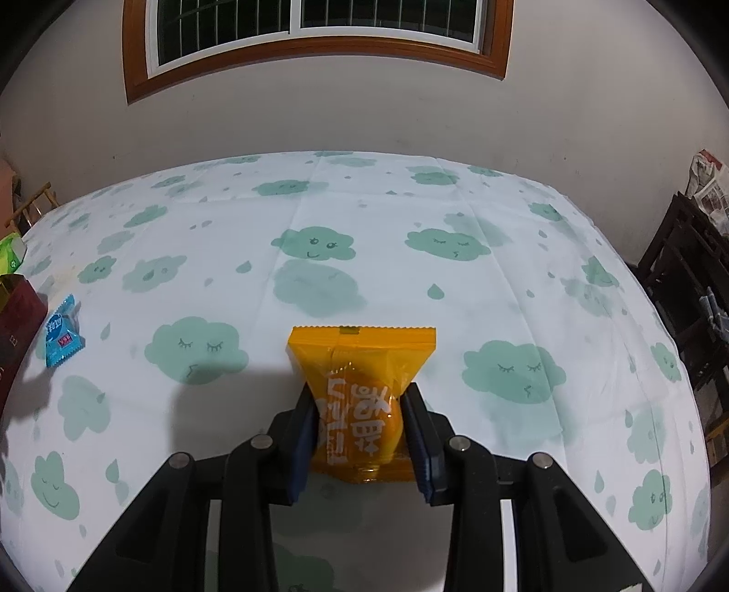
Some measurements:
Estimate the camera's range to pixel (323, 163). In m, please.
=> about 0.350 m
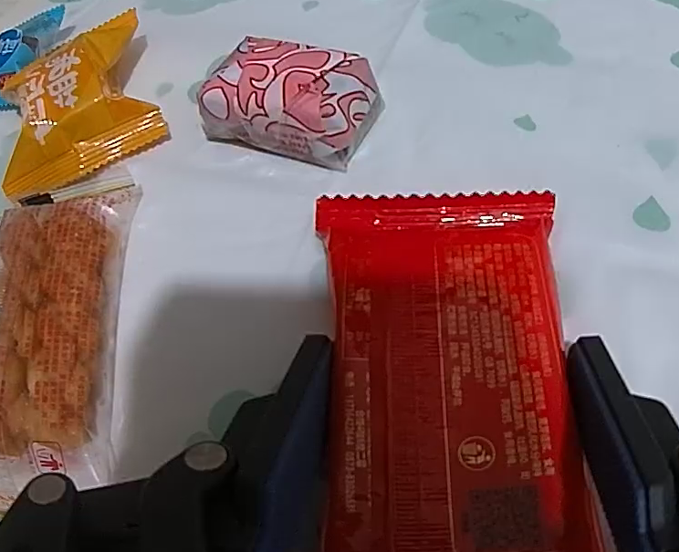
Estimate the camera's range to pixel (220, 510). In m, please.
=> about 0.078 m
